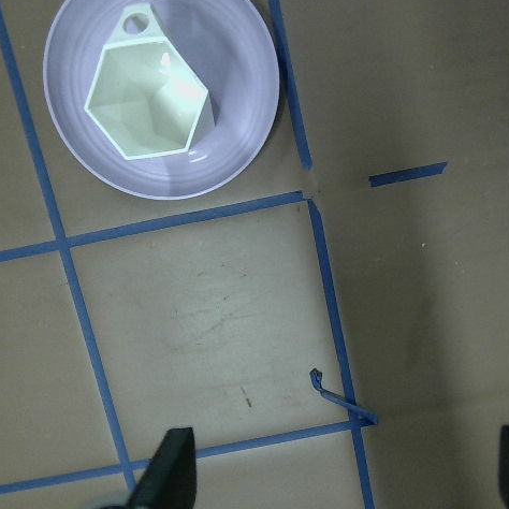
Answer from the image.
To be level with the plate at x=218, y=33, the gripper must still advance 30 centimeters.
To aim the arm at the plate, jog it 9 centimeters left and 22 centimeters up.
